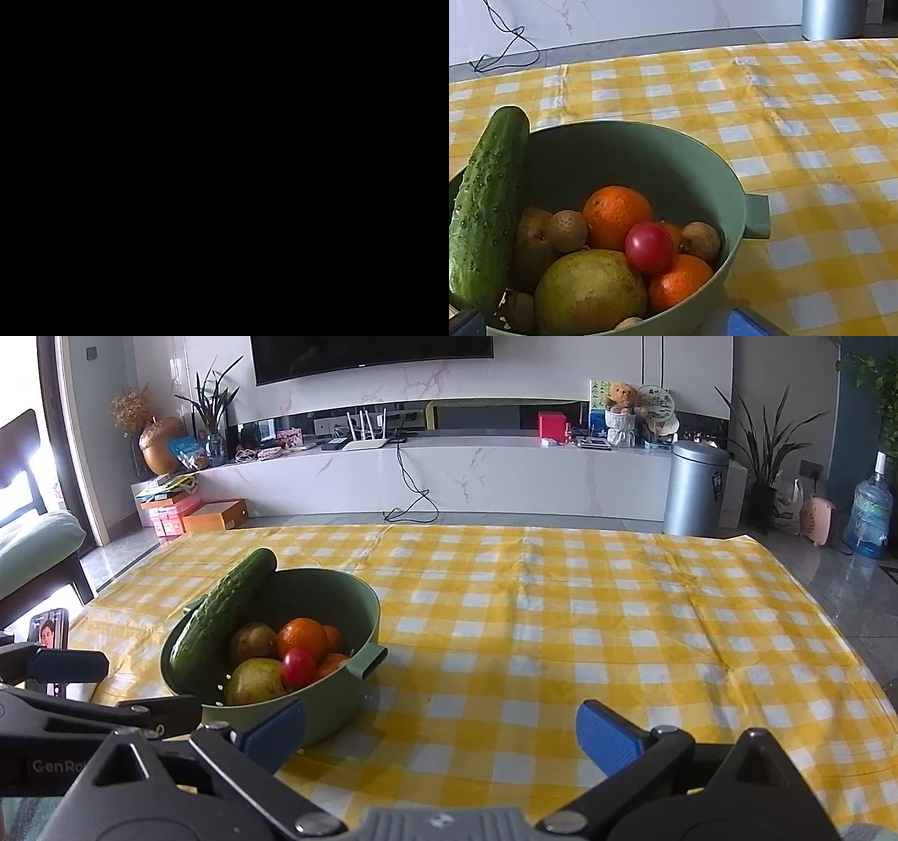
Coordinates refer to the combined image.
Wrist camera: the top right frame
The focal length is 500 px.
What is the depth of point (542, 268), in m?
0.304
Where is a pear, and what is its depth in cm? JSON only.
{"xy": [590, 293], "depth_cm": 27.0}
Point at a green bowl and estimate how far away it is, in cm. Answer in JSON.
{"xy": [689, 167], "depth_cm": 34.2}
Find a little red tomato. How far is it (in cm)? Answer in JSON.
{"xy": [650, 246], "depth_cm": 28.1}
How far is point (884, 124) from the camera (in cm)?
47.1
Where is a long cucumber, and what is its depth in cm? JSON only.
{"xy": [487, 215], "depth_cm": 27.9}
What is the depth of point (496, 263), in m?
0.268
